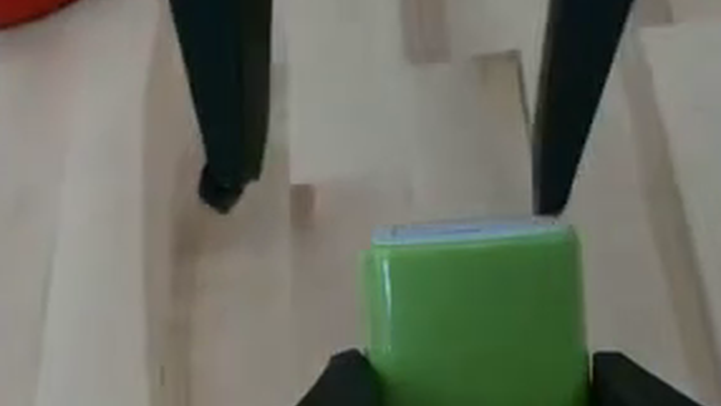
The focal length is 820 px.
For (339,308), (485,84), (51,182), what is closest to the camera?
(339,308)

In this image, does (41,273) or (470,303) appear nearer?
(470,303)

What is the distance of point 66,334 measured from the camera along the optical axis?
0.285 metres

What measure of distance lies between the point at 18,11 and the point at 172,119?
0.312 ft

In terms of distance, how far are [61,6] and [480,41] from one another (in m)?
0.184

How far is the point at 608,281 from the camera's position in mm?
251

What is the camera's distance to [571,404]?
0.095 metres

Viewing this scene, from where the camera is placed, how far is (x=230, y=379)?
264mm

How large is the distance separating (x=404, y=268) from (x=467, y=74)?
8.51 inches

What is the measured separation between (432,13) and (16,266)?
0.593 ft

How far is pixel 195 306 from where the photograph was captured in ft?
0.916

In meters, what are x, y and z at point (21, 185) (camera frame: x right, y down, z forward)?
(-0.129, -0.006, 0.322)

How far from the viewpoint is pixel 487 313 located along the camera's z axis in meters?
0.094

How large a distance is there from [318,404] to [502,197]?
19.4 cm

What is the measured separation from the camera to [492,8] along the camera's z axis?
0.313 meters

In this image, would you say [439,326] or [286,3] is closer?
[439,326]

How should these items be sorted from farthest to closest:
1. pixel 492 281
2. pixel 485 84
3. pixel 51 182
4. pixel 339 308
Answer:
1. pixel 51 182
2. pixel 485 84
3. pixel 339 308
4. pixel 492 281

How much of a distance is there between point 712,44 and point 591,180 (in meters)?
0.070

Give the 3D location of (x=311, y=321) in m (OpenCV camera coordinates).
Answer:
(-0.016, 0.039, 0.267)

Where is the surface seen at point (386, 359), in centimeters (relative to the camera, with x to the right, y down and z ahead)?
(0.3, 1.9, 9.6)

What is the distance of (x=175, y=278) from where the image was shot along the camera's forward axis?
11.29 inches

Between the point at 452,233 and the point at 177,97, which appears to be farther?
the point at 177,97

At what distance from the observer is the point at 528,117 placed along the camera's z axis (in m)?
0.287
